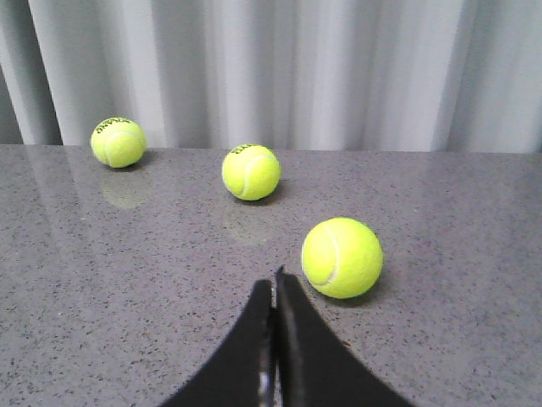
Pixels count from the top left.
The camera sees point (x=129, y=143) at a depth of 54.9 cm.
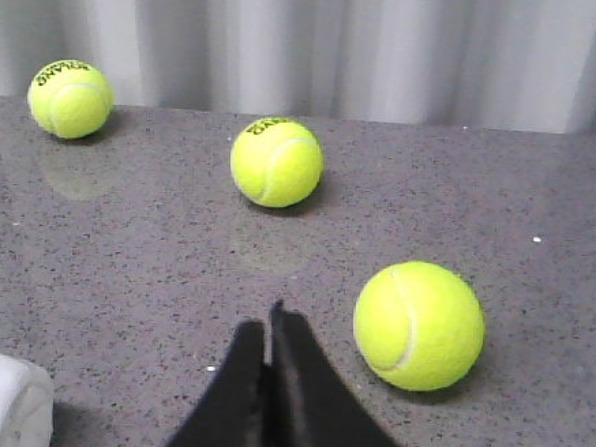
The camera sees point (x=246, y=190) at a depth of 48.2 cm.
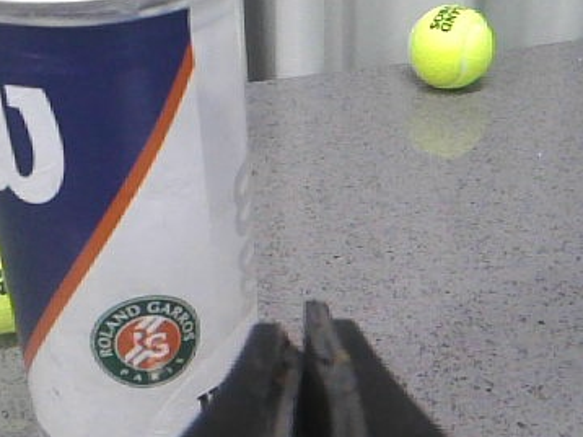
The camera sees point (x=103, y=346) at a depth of 21.2 cm.
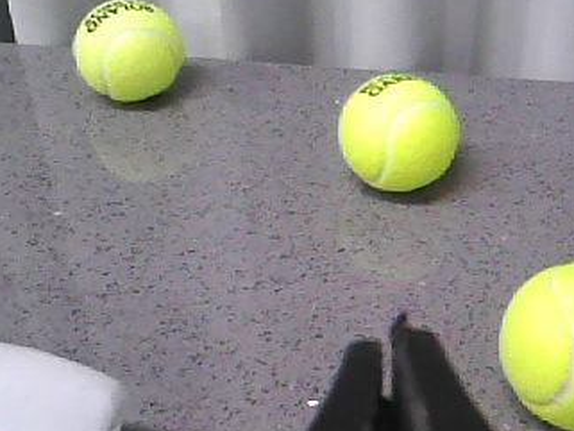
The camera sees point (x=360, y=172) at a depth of 48.6 cm.
